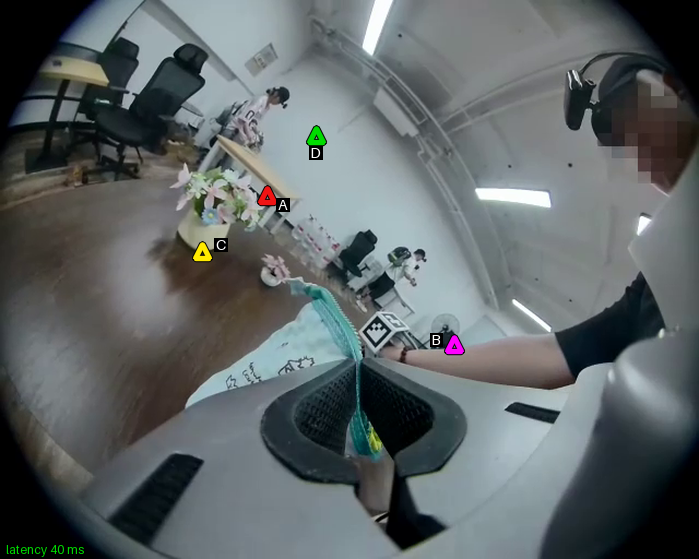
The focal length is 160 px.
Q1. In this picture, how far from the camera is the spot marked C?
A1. About 0.32m

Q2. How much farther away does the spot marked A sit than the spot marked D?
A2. About 0.41m

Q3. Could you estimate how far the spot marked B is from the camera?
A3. About 4.80m

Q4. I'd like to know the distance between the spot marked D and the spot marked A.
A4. About 1.51m

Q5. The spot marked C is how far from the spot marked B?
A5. About 6.21m

